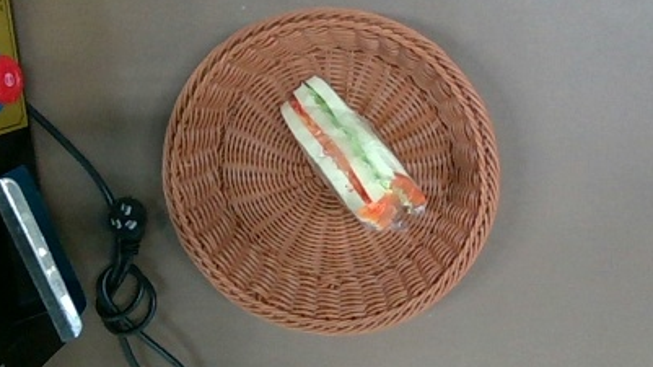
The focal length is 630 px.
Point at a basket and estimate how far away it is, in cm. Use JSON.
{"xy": [266, 230], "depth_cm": 60.5}
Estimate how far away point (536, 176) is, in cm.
59.3
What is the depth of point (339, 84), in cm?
57.2
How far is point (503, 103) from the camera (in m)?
0.58
